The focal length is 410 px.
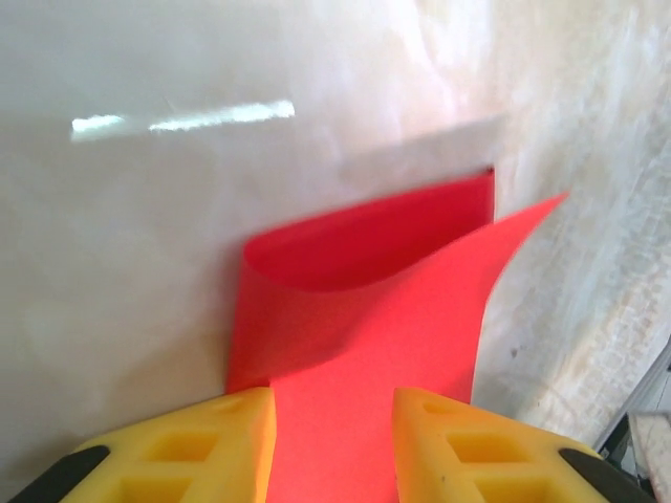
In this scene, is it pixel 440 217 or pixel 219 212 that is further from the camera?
pixel 440 217

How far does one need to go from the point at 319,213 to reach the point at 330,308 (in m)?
0.02

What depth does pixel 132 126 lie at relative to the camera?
0.199 ft

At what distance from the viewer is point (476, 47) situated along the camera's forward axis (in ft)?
0.35

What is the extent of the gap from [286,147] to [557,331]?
19.8 cm

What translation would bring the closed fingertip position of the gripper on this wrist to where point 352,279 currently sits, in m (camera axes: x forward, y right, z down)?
(0.004, 0.005, -0.029)

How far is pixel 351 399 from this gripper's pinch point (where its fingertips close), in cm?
1.8

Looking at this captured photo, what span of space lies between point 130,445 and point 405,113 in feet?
0.28

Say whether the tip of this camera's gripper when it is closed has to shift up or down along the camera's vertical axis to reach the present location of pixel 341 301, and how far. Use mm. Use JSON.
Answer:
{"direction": "up", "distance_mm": 24}

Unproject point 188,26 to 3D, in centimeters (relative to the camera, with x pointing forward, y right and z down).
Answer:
(6.1, -2.1, -3.4)

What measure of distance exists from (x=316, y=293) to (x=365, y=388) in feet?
0.13

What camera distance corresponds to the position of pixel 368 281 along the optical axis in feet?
0.33

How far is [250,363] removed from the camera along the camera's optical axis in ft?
0.28

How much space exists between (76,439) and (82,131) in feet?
0.17

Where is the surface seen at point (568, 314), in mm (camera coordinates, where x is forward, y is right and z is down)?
(220, 129, 32)

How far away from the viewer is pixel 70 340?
0.06 meters

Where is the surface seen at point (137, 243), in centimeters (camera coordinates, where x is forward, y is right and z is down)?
(6.6, -3.1, -0.2)

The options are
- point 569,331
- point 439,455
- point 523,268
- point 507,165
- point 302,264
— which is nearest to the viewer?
point 439,455

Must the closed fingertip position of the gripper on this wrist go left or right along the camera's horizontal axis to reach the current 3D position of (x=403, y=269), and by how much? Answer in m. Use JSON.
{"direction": "right", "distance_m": 0.019}

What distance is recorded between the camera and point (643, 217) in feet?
0.87

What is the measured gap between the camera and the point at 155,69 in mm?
60

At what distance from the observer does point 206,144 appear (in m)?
0.07

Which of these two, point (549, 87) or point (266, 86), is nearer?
point (266, 86)

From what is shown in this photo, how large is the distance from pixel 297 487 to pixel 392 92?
0.10m

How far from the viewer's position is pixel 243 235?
7.8 centimetres

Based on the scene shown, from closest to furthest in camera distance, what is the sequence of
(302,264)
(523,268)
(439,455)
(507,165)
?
(439,455)
(302,264)
(507,165)
(523,268)
